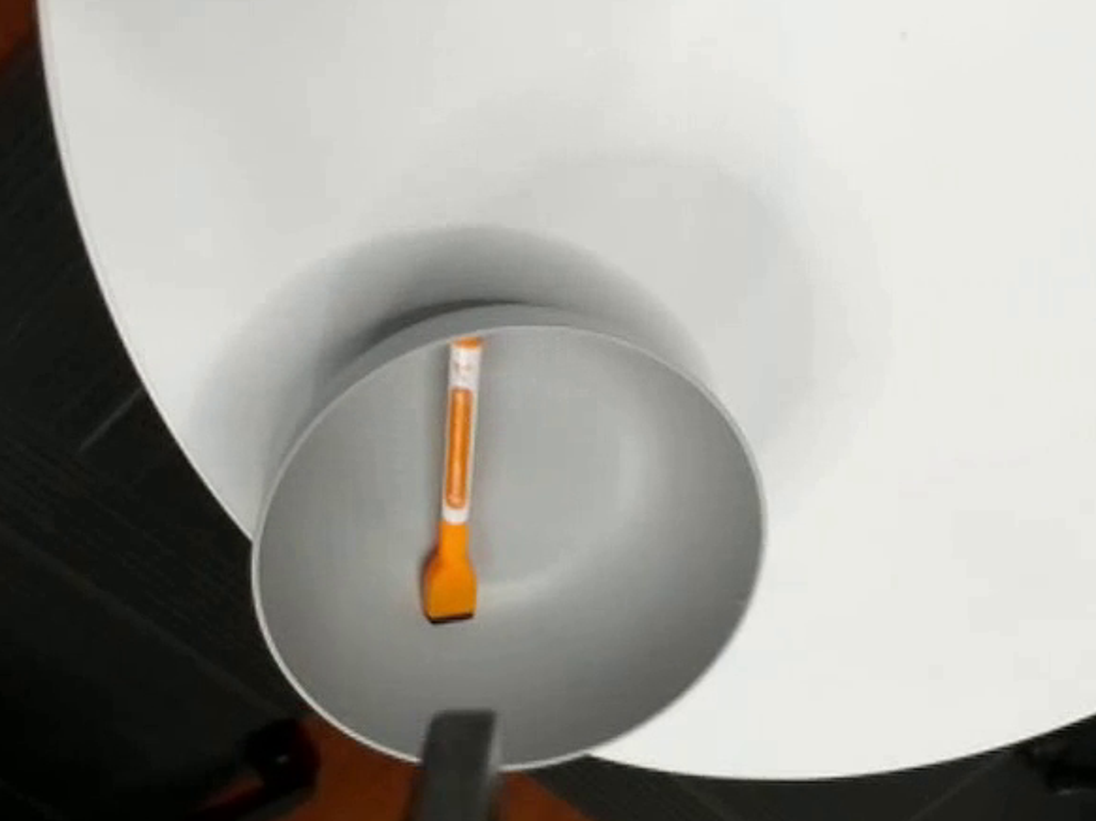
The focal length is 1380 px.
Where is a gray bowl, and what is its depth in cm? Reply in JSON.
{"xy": [618, 494], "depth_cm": 52.0}
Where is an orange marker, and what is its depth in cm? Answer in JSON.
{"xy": [451, 582], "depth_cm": 50.5}
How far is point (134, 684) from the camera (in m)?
1.40
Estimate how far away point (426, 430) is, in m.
0.48
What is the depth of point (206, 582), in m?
1.36
